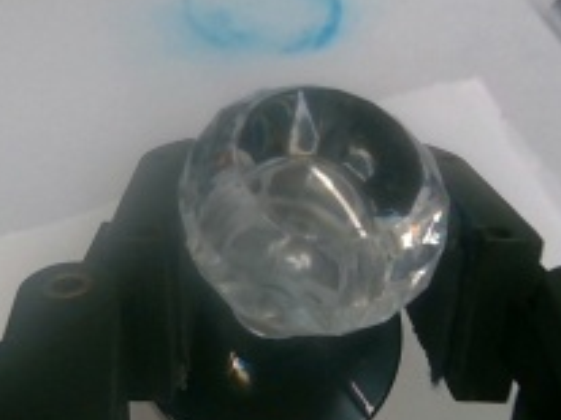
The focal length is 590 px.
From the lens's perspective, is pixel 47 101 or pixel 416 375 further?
pixel 47 101

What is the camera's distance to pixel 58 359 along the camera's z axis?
60mm

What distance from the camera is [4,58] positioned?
0.515 feet

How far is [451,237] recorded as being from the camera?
85 mm

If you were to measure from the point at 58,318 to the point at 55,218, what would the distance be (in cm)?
7.8

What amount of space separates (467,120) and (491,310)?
0.313 ft

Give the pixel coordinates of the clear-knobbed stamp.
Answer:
(313, 210)

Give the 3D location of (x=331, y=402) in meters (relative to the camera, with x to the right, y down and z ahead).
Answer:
(0.008, 0.031, 0.097)

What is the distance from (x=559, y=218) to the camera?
15.5 cm

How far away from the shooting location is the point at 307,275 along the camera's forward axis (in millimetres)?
80

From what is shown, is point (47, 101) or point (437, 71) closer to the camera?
point (47, 101)

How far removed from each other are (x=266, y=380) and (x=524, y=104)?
0.393 feet

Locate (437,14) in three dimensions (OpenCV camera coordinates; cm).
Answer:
(4.9, -6.1, 18.4)

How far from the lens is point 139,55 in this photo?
0.534 ft

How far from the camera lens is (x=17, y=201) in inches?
5.46

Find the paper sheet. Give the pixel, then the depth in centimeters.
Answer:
(12, 256), 13.2 centimeters

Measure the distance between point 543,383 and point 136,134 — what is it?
11.2 centimetres

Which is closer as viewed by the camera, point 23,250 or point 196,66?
point 23,250

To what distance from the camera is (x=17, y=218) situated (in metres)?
0.137
